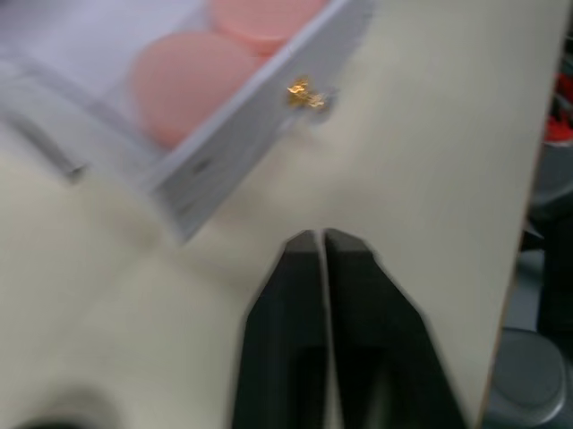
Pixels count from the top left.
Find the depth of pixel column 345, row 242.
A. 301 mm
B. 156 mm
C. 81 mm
C
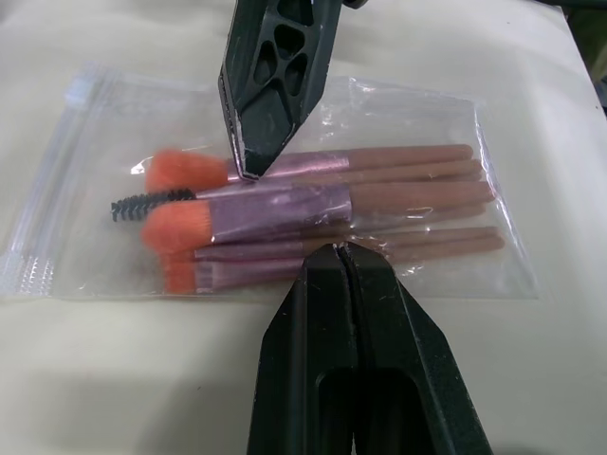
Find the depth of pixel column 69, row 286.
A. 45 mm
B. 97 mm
B
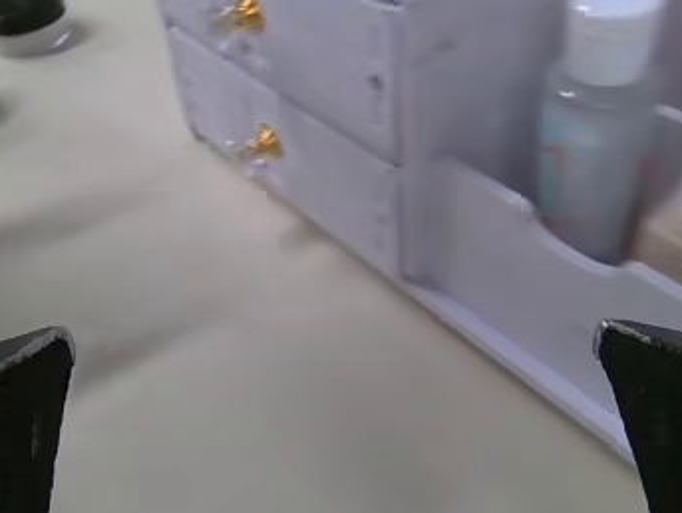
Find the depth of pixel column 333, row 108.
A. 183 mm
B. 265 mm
B
